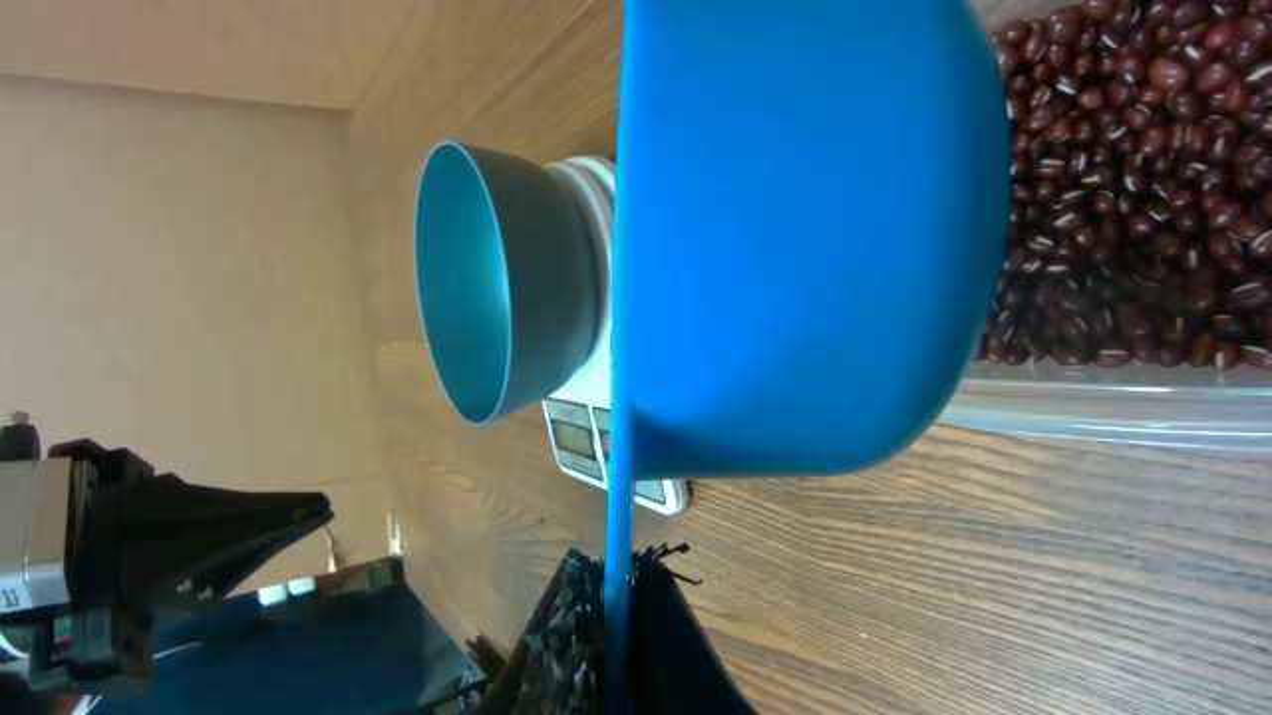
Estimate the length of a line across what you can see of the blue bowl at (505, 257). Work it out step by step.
Physical size ≈ 13.7 cm
Opposite edges: (494, 150), (519, 407)
Size in the image = sqrt((519 - 494)^2 + (407 - 150)^2) = 258 px
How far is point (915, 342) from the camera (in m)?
0.085
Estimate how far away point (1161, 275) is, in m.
0.148
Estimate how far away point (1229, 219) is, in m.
0.139
